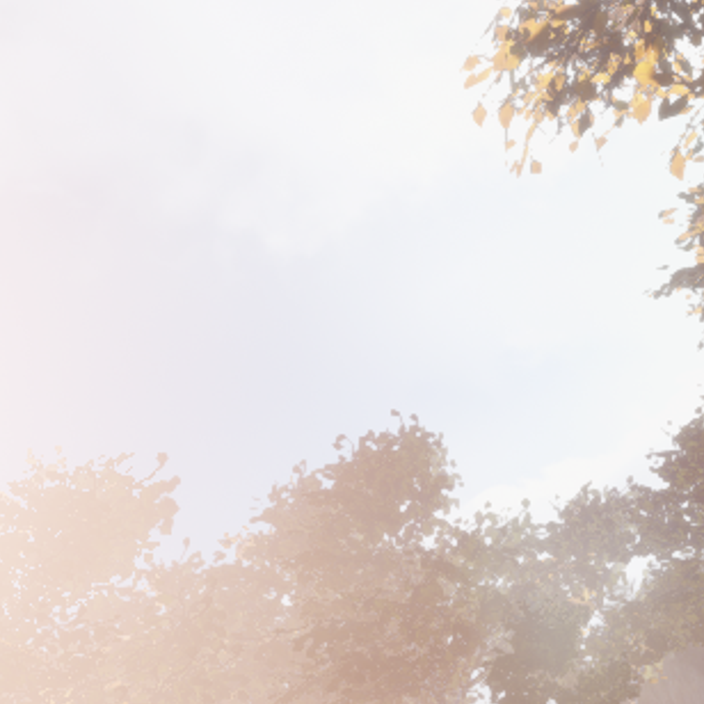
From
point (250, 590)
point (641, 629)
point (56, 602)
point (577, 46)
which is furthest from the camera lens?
point (250, 590)

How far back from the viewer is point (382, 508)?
165ft

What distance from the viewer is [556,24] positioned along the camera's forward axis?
2297cm

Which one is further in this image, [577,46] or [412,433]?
[412,433]

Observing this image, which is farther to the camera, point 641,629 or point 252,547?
point 252,547

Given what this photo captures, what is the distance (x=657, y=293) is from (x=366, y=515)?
2613 centimetres

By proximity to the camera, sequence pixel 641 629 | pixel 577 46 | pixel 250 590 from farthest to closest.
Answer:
1. pixel 250 590
2. pixel 641 629
3. pixel 577 46

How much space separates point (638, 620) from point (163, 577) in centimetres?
4882

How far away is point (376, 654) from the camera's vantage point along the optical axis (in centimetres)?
4471

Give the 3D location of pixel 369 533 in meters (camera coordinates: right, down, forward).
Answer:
(1.64, 12.12, 50.36)

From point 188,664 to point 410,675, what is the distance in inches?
637

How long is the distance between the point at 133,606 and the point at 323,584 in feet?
110

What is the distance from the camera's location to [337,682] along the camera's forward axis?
145 feet

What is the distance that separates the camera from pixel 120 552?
212 feet

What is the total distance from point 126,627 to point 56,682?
2562 centimetres

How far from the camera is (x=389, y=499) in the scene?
49.1 m

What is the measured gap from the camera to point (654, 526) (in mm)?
50405

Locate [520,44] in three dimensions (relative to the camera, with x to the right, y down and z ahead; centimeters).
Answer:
(549, -990, 2248)

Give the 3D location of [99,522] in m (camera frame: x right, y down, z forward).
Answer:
(-17.61, 12.25, 58.24)

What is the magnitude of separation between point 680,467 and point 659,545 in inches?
224

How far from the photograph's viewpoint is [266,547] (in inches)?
2778

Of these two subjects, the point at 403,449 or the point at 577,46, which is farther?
the point at 403,449

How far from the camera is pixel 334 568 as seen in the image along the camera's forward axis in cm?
5218
